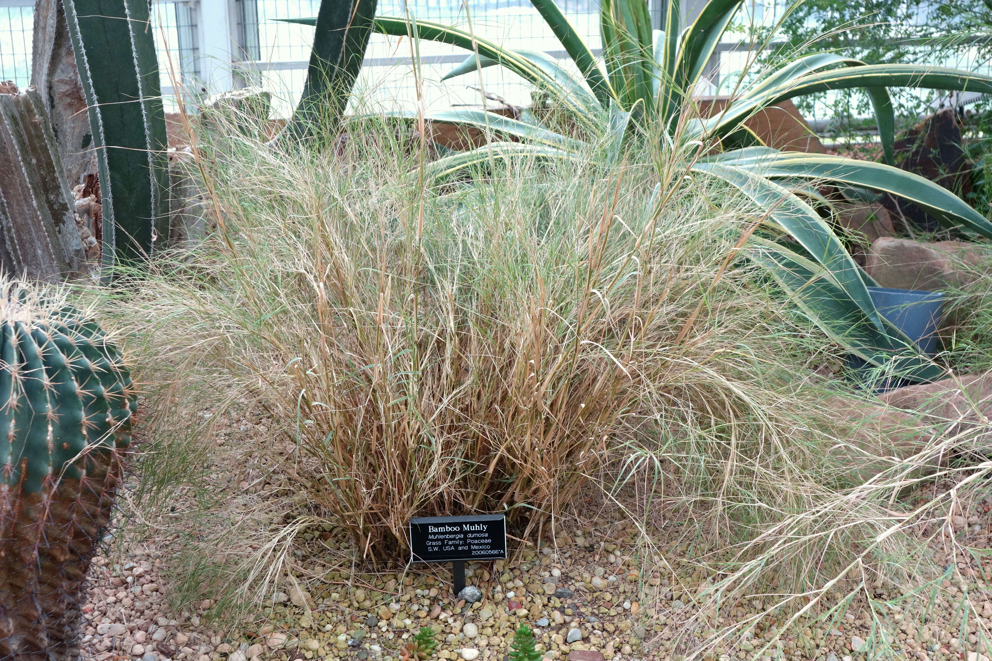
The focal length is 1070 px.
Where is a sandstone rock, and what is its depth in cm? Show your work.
Pixel: (932, 162)
Edges: (918, 227), (944, 108)
Size in the image = sqrt((944 - 918)^2 + (227 - 108)^2) = 122 px
Physical size: about 29.2 cm
Distance from the camera = focal length * physical size / size in the image = 1070 * 29.2 / 122 = 256.1 cm
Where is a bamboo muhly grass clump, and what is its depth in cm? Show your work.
Pixel: (485, 329)
Edges: (123, 304), (788, 374)
Size in the image = sqrt((788 - 123)^2 + (374 - 304)^2) = 669 px
Physical size: about 89.8 cm
Distance from the camera = focal length * physical size / size in the image = 1070 * 89.8 / 669 = 143.6 cm
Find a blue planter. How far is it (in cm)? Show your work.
Pixel: (908, 321)
Edges: (863, 382), (925, 291)
Size in the image = sqrt((925 - 863)^2 + (382 - 291)^2) = 110 px
Physical size: about 20.3 cm
Distance from the camera = focal length * physical size / size in the image = 1070 * 20.3 / 110 = 197.5 cm
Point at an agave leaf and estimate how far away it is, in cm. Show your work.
Pixel: (487, 52)
Edges: (279, 19), (597, 105)
Size in the image = sqrt((597 - 279)^2 + (105 - 19)^2) = 329 px
Physical size: about 62.6 cm
Distance from the camera = focal length * physical size / size in the image = 1070 * 62.6 / 329 = 203.6 cm
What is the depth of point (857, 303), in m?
1.710
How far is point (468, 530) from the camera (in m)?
1.366
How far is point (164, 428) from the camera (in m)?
1.460
